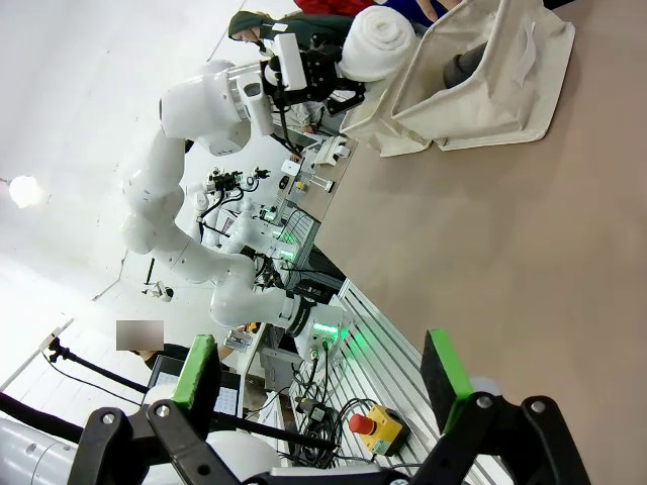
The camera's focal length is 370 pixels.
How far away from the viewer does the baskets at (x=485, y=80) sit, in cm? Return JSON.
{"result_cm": 36.0}
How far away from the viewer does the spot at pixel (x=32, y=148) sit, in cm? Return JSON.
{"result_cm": 349.8}
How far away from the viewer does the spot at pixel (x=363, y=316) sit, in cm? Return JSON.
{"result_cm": 100.1}
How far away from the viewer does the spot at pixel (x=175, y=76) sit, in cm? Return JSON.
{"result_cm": 390.4}
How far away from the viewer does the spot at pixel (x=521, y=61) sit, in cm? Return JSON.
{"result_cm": 37.3}
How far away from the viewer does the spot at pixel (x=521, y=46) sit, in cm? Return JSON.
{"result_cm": 37.1}
